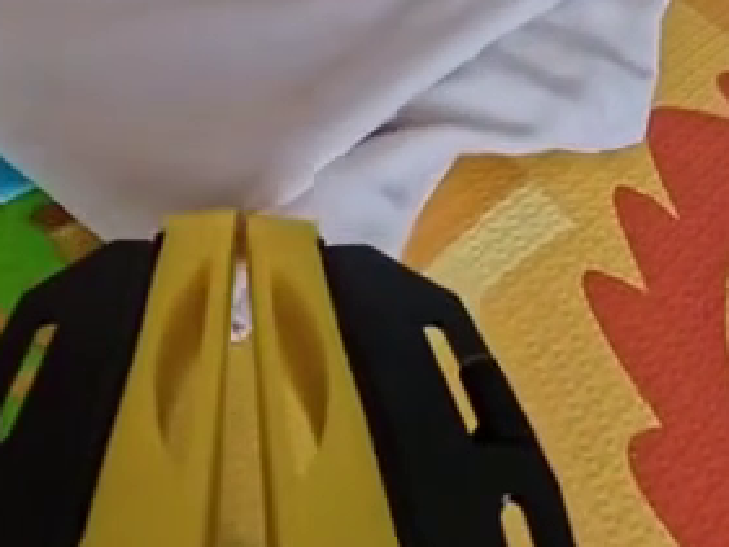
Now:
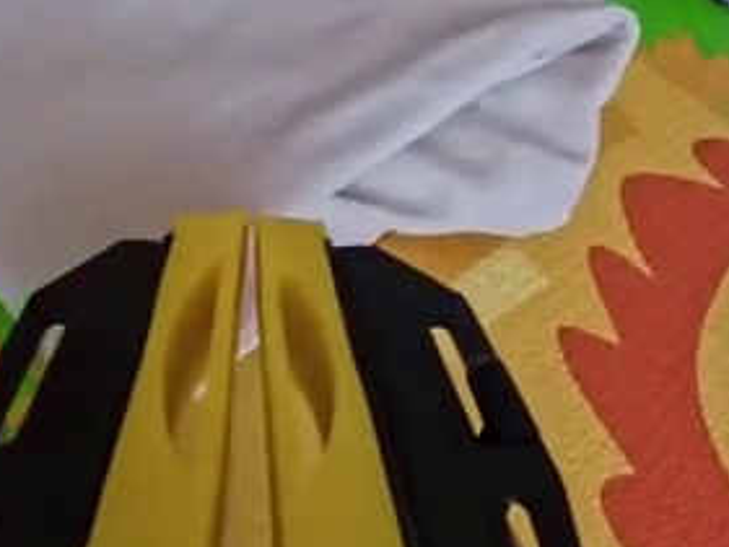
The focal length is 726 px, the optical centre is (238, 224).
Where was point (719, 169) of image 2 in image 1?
out of view
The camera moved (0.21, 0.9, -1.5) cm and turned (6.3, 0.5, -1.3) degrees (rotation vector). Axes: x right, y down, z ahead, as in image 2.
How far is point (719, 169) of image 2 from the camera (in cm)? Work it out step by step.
In image 1: out of view, so can't triangulate
Estimated depth ≈ 34.7 cm
